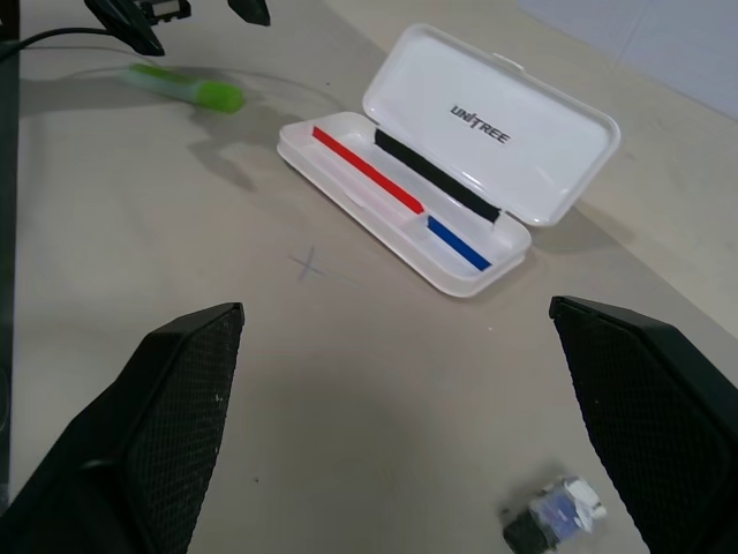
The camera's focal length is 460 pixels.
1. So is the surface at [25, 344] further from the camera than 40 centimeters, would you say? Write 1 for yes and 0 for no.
0
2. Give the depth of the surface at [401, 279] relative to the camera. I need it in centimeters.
Somewhere near 29 centimeters.
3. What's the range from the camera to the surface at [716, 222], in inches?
The surface at [716, 222] sits about 15 inches away.
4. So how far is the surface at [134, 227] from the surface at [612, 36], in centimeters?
Estimated: 75 centimeters.
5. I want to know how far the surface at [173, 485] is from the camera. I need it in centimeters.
Estimated at 6 centimeters.
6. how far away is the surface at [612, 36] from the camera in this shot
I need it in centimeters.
The depth is 70 centimeters.
